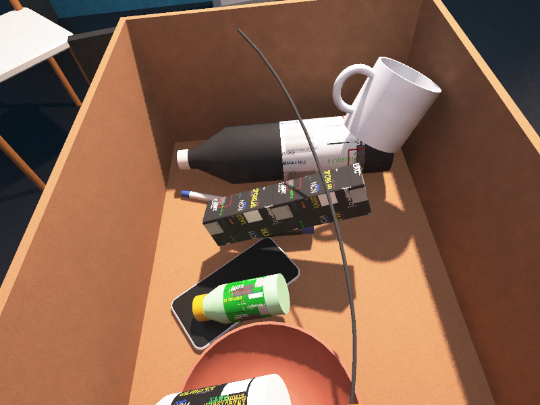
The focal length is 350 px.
Give me the depth of the mug at column 385, row 102.
(a) 397 mm (b) 215 mm
Answer: a
Give me the depth of the box at column 287, row 206.
(a) 848 mm (b) 1822 mm (c) 395 mm (d) 3914 mm
Answer: c
Give me the depth of the bottle at column 281, row 151.
(a) 740 mm (b) 1662 mm (c) 493 mm (d) 1109 mm
Answer: c
Give me the depth of the surface at column 468, row 389.
(a) 103 mm (b) 699 mm (c) 369 mm (d) 195 mm
Answer: c
